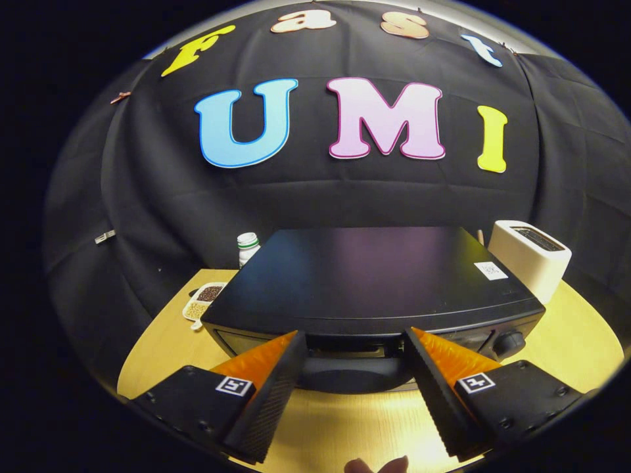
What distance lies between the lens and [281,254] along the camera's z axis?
27.0 centimetres

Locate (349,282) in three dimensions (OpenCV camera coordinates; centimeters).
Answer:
(3.1, 5.0, 19.9)

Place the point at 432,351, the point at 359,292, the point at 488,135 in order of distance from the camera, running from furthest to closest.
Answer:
the point at 488,135 > the point at 359,292 > the point at 432,351

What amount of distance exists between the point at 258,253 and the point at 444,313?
23.3cm

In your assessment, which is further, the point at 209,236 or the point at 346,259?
the point at 209,236

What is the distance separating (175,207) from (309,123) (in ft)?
1.699

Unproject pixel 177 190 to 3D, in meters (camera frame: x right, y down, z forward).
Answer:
(-0.467, -0.174, 0.593)

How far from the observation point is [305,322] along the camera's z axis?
15.6 centimetres

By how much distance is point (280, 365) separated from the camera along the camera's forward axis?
9.2 cm

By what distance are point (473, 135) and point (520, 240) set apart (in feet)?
1.543

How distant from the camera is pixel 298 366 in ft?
0.367

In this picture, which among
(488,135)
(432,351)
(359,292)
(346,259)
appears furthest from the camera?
(488,135)

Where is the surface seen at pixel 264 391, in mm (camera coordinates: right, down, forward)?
(-27, 75, 67)

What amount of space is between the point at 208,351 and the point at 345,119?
71.9 centimetres

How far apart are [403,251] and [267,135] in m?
0.534

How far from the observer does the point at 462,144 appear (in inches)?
20.55

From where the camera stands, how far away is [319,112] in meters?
0.517

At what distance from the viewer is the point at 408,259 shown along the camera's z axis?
0.223 metres

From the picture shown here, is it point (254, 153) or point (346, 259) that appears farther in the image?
point (254, 153)

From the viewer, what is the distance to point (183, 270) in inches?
27.08

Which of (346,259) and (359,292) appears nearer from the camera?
(359,292)

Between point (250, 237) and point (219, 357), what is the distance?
26.6cm

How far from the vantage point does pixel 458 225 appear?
24.99 inches
